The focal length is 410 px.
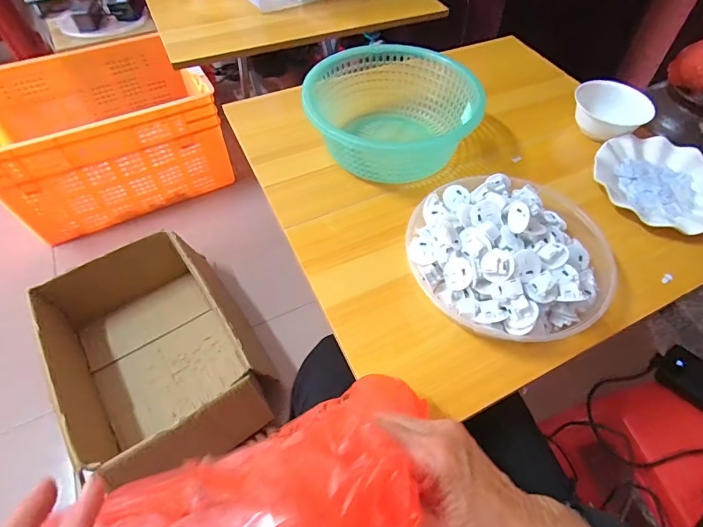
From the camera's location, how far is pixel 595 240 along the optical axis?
18.16 inches

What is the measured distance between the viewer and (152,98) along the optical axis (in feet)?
4.40

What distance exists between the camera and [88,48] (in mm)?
1222

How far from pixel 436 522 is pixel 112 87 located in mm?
1453

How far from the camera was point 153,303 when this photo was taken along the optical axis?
102.5 centimetres

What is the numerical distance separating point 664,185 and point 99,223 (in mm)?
1295

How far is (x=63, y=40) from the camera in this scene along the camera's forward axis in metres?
1.23

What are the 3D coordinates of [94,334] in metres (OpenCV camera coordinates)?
(-0.578, 0.161, 0.984)

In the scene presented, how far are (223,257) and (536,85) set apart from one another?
2.837 ft

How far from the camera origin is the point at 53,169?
1026mm

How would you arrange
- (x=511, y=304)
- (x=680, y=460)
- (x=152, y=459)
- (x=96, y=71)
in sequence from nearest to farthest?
(x=511, y=304) < (x=680, y=460) < (x=152, y=459) < (x=96, y=71)

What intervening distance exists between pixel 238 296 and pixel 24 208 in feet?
1.78

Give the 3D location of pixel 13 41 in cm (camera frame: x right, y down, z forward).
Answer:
(-114.4, -75.8, 149.7)

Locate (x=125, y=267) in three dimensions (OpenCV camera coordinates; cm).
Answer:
(-49.9, 0.9, 95.7)

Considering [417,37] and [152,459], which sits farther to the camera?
[417,37]

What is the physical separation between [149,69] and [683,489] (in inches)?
63.40

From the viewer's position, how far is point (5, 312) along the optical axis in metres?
1.56

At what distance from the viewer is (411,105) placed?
663mm

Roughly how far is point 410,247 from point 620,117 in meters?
0.42

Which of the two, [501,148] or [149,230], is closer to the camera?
[501,148]

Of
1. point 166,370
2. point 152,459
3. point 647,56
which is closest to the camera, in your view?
point 152,459

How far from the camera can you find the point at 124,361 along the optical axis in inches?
37.81

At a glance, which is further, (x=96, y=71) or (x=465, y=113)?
(x=96, y=71)
